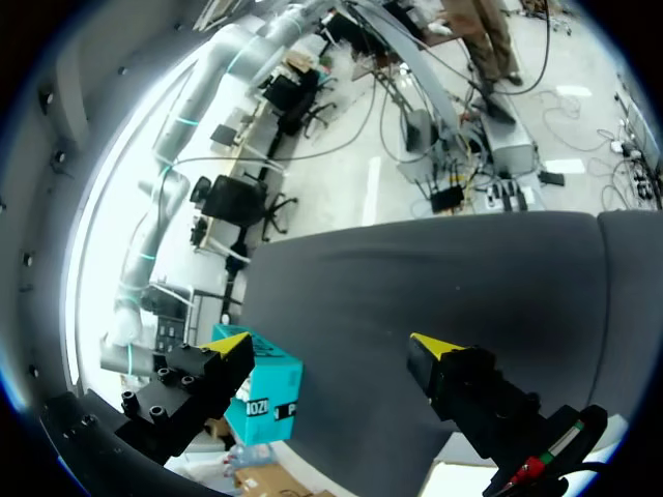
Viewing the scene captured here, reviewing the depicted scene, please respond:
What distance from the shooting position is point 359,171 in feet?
5.983

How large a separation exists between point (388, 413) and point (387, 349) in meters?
0.143

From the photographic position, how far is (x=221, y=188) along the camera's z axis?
1786 mm

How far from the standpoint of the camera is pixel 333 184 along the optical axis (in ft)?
6.702

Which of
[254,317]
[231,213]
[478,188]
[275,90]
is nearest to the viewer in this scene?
[254,317]

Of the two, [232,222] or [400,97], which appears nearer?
[400,97]

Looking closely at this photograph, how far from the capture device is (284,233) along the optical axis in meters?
2.403

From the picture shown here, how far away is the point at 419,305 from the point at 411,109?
1431 mm

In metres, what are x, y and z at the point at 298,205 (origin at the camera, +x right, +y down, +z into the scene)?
(-0.369, -0.539, 2.364)

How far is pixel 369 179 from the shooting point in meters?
1.711

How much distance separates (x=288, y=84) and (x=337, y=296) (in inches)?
125.23

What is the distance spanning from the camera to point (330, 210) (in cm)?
193.7

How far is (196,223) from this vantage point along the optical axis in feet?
7.652

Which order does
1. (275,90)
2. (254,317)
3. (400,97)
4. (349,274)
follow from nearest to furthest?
(349,274) < (254,317) < (400,97) < (275,90)

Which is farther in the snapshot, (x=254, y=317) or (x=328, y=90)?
(x=328, y=90)

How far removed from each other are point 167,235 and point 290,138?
2.498 meters

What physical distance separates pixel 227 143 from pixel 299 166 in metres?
1.182

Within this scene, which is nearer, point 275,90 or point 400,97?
point 400,97

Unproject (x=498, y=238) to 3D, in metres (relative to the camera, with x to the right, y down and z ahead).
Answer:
(0.299, -0.028, 0.310)

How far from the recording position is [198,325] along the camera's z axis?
8.527 ft

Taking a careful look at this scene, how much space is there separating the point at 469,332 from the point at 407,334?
0.124 m

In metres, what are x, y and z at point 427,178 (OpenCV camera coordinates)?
(0.531, -0.422, 1.090)

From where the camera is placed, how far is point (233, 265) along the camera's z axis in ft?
9.100
